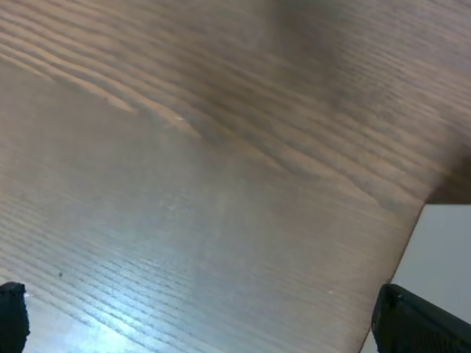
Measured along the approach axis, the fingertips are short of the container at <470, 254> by 0.118 meters.
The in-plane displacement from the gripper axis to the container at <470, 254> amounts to 0.180 meters to the right and 0.077 meters down.
